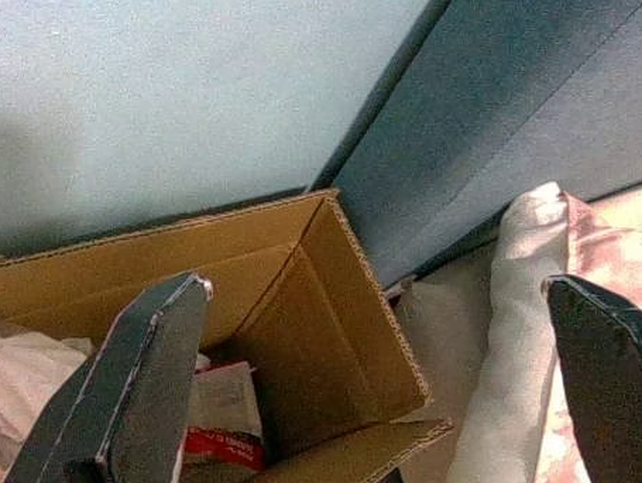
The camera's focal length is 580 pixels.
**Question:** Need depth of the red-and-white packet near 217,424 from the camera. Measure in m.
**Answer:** 0.659 m

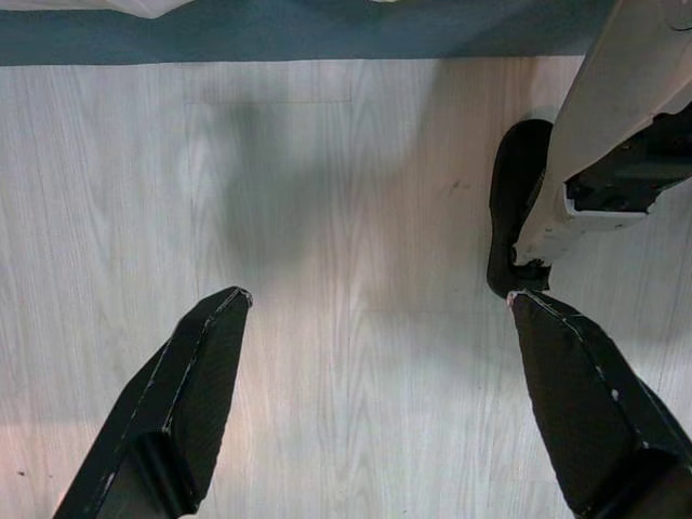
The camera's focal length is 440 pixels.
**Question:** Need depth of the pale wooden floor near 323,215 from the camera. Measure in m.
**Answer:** 0.539 m

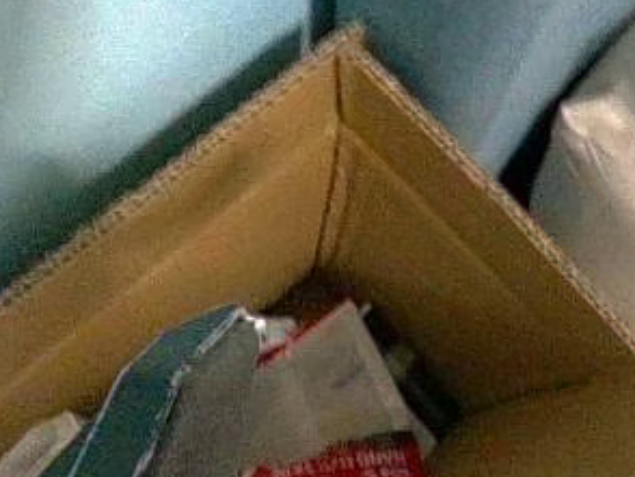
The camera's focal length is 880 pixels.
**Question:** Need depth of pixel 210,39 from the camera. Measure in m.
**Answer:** 0.394 m

